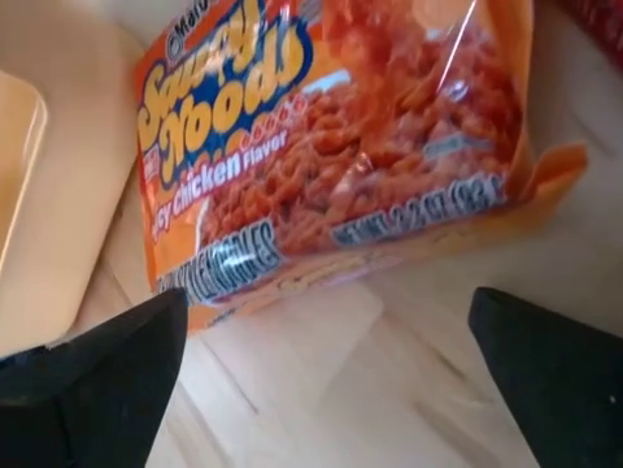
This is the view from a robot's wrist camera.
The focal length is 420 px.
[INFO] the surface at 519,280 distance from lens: 106 mm
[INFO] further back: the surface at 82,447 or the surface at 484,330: The surface at 484,330
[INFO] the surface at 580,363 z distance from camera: 79 mm
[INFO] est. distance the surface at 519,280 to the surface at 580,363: 30 mm
